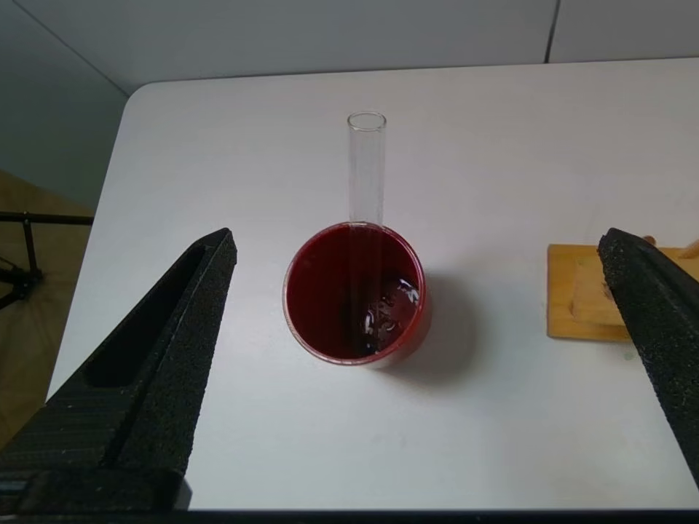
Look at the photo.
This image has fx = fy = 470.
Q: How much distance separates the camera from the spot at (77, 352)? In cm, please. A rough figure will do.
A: 41 centimeters.
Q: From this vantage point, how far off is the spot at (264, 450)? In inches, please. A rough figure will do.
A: 14 inches.
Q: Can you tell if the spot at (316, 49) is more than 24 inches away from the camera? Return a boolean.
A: False
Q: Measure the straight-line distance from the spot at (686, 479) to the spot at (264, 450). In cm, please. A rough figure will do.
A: 28 centimeters.
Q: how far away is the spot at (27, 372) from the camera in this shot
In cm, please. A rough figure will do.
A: 138 centimeters.
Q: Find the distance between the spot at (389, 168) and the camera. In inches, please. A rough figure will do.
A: 15 inches.
